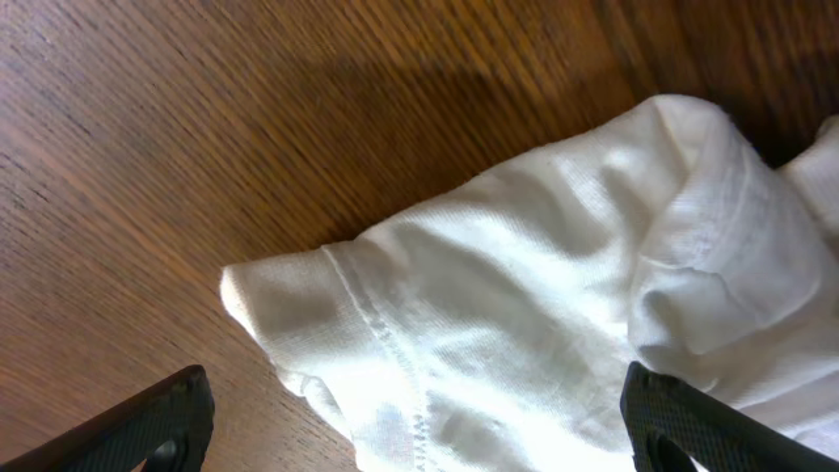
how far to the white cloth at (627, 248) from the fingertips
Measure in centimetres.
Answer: Distance is 5.6 centimetres.
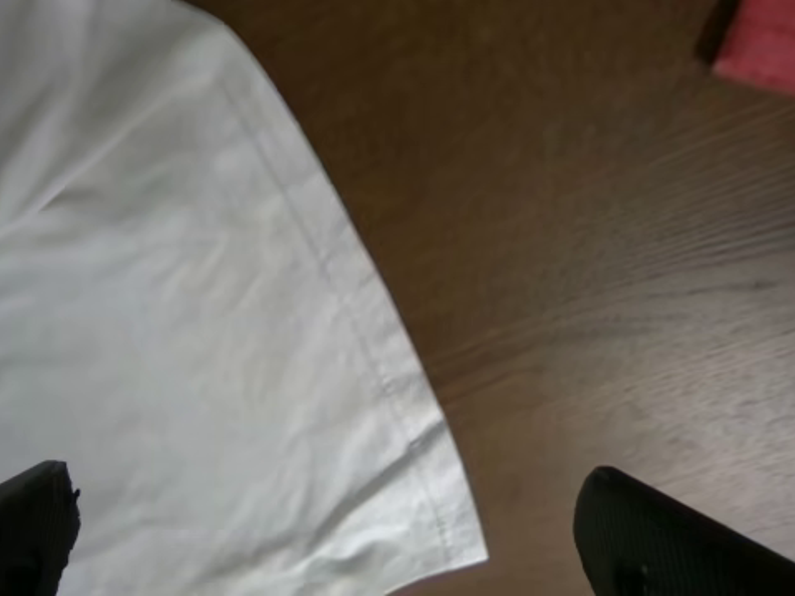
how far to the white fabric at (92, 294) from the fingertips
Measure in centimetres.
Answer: Distance is 19.8 centimetres.
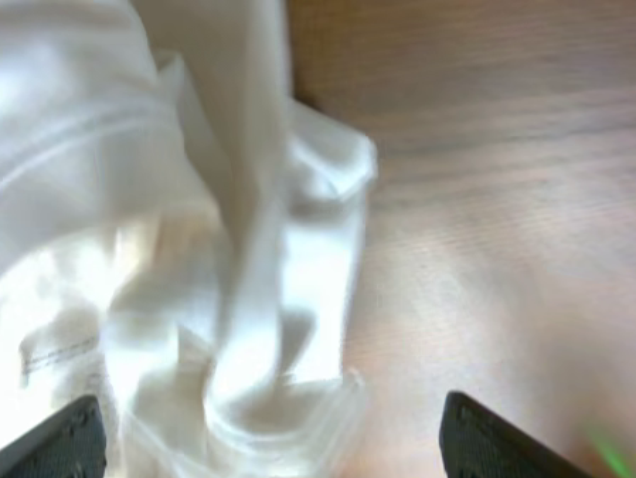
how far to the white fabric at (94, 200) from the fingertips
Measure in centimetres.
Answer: Distance is 9.2 centimetres.
